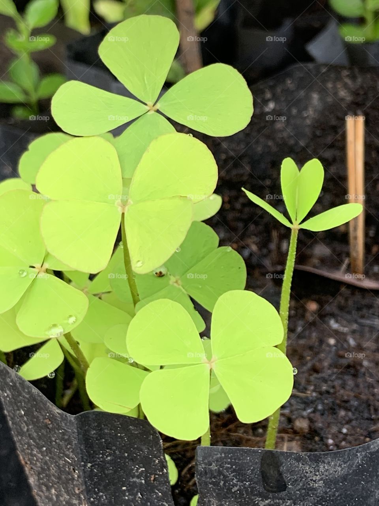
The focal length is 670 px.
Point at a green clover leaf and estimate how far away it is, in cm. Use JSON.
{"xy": [145, 82], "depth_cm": 16.5}
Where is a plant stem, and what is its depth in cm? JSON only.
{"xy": [284, 320], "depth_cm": 16.4}
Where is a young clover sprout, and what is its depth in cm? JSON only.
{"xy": [297, 210], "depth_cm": 16.1}
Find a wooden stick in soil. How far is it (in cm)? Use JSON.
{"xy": [355, 189], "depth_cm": 22.3}
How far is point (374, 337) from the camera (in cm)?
23.7
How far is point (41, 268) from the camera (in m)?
0.164
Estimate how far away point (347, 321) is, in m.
0.242
